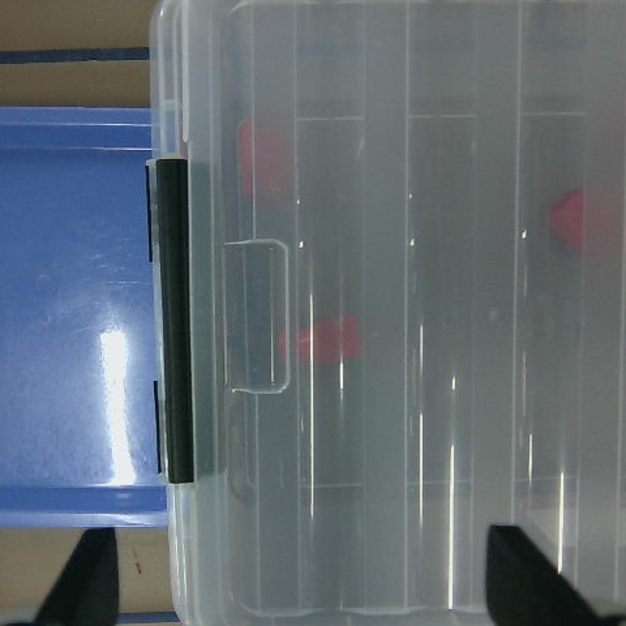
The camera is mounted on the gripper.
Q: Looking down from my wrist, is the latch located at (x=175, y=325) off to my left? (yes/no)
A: Yes.
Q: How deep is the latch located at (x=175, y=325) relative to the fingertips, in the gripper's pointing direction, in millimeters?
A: 171
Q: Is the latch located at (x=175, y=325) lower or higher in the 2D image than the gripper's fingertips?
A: Higher.
